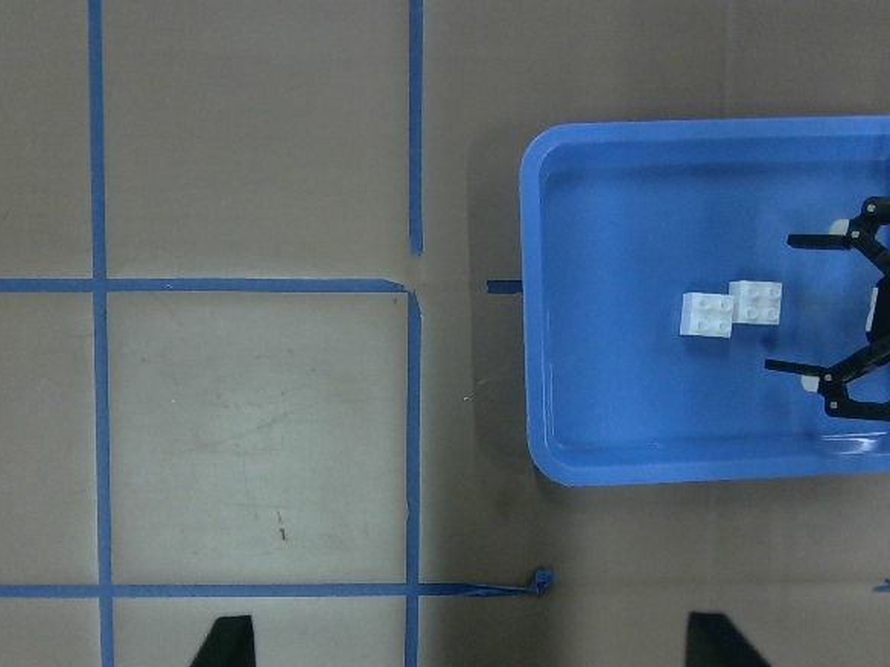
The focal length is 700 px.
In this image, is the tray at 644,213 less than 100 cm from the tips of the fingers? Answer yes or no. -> yes
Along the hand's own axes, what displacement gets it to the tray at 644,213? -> 16.1 cm right, 13.5 cm up, 39.7 cm forward
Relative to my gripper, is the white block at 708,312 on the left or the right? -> right
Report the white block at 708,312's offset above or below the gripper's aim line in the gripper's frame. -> 5.9 cm up
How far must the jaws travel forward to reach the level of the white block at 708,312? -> 37.6 cm
